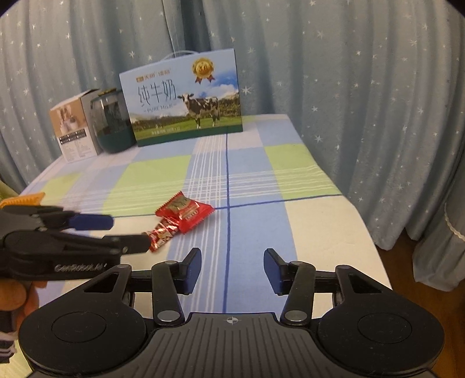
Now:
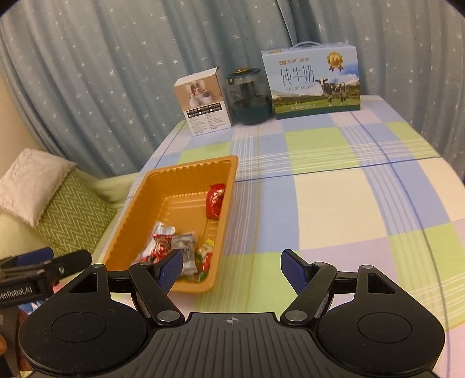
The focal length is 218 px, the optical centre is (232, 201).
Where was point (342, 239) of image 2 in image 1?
hidden
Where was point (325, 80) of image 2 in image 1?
[190, 96]
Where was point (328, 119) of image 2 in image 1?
[191, 145]
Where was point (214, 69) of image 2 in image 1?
[86, 92]
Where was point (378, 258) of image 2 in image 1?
hidden
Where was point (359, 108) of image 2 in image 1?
[241, 129]
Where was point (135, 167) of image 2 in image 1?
hidden
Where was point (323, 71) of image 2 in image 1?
[188, 84]
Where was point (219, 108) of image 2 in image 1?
[84, 135]
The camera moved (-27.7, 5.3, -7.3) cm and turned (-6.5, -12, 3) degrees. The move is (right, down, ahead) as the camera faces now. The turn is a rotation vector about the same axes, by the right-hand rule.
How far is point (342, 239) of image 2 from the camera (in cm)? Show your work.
Match in image 1: hidden, so can't triangulate
Depth ≈ 29.8 cm
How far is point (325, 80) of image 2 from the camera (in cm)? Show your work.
Match in image 1: (190, 96)
Lens distortion: too large to triangulate
Depth ≈ 50.3 cm
